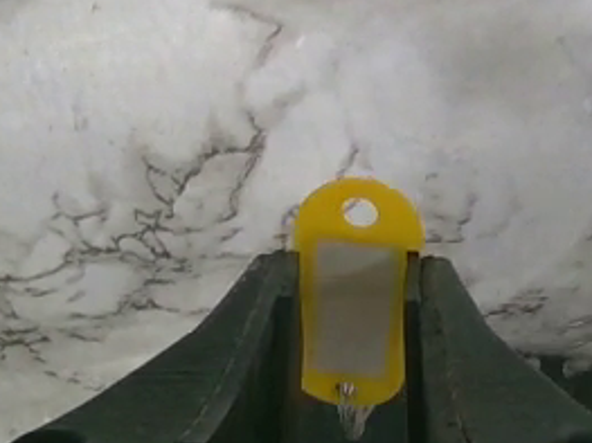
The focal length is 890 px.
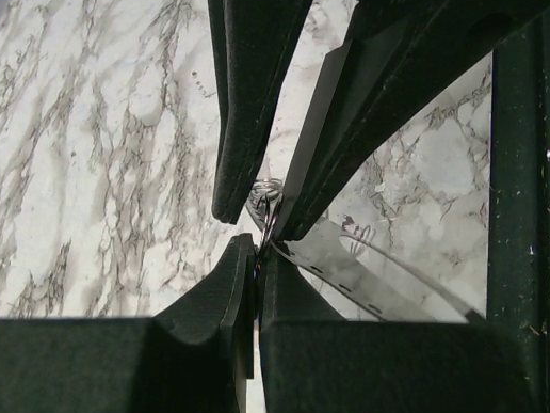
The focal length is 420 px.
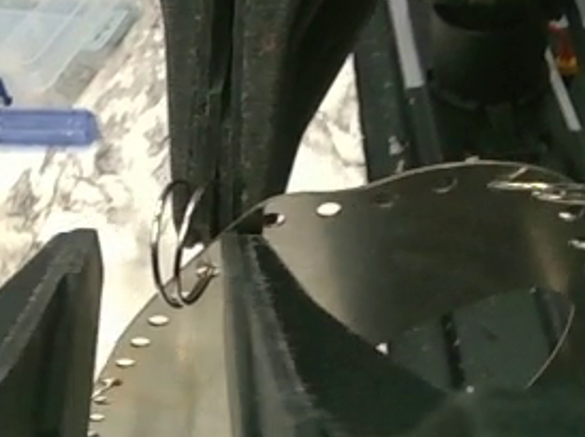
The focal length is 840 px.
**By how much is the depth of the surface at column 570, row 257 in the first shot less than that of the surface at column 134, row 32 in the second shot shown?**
269 mm

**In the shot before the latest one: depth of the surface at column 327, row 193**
109 mm

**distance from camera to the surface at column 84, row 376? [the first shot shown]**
237 mm

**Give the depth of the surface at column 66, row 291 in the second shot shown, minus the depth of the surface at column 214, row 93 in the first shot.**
178 mm

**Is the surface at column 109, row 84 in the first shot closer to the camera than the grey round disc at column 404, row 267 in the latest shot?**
no

